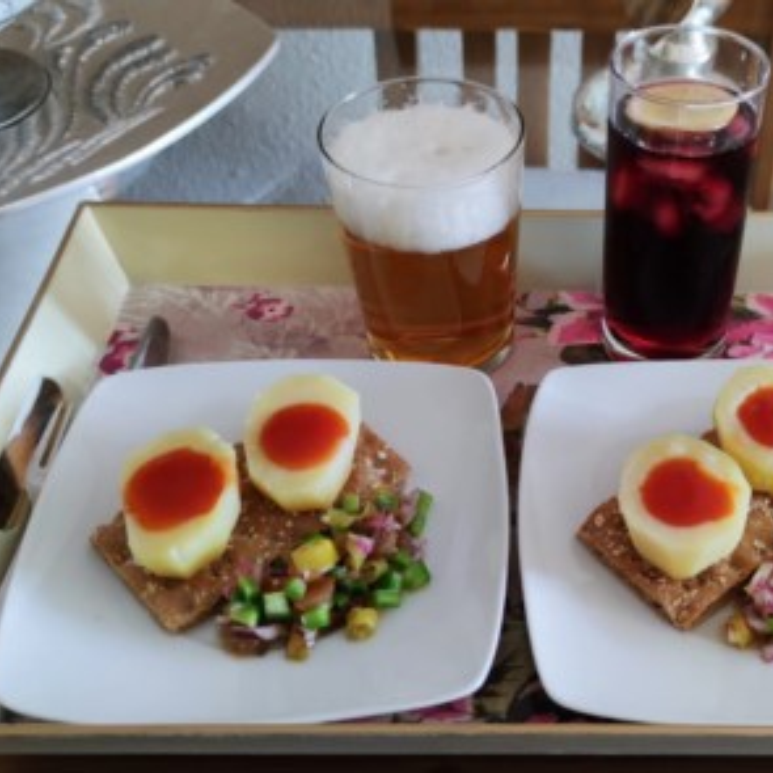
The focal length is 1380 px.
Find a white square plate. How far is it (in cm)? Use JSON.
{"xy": [192, 672], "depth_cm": 50.8}
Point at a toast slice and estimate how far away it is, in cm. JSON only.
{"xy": [245, 538], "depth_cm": 54.5}
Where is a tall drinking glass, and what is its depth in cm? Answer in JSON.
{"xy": [677, 187], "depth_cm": 59.6}
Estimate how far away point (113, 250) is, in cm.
68.7
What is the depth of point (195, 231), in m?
0.69
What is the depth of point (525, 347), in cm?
67.2
